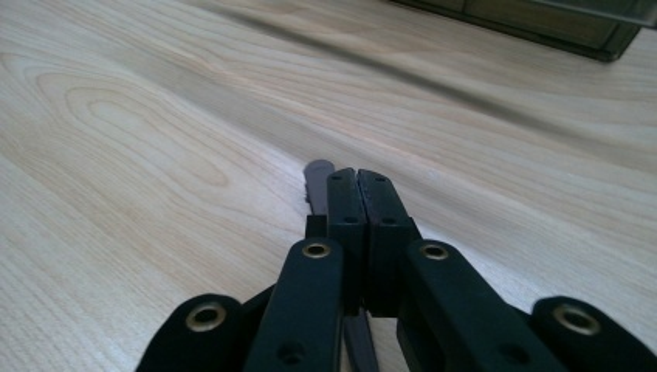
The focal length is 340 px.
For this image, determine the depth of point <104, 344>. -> 11.2 cm
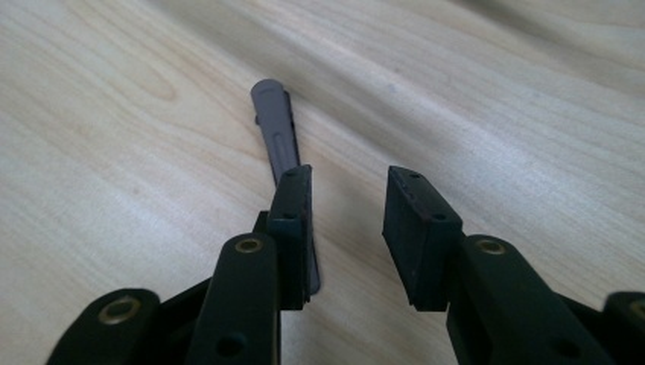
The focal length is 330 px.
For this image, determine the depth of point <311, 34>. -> 13.3 cm
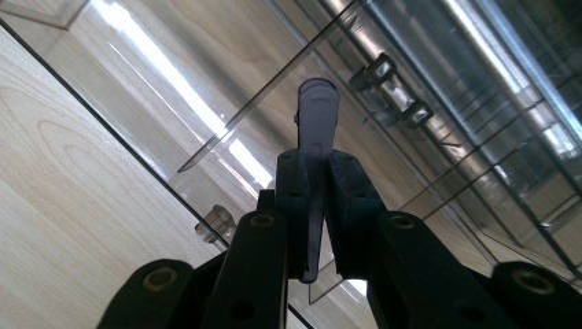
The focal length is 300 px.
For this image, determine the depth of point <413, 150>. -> 18.7 cm
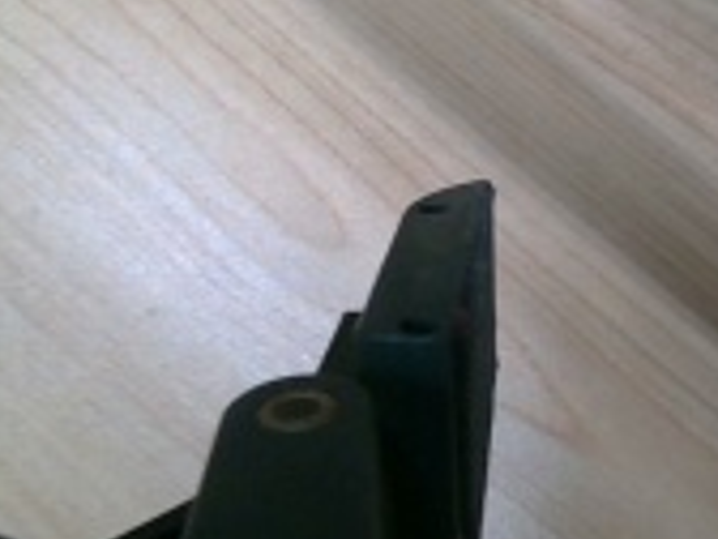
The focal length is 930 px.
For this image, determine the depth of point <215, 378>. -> 16.0 cm
